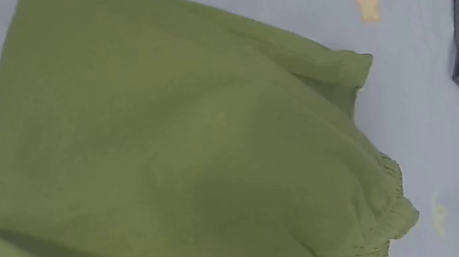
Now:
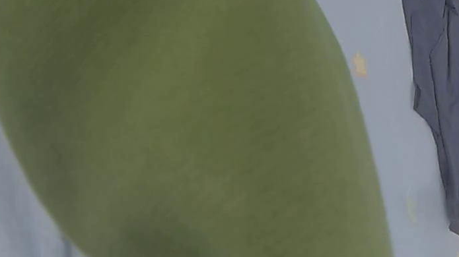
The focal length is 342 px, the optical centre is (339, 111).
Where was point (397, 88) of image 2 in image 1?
[431, 48]
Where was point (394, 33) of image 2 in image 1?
out of view
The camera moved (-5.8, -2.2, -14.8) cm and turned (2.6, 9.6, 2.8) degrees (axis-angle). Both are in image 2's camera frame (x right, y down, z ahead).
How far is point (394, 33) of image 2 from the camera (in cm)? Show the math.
In image 1: out of view, so can't triangulate
Depth by eye: about 55.5 cm
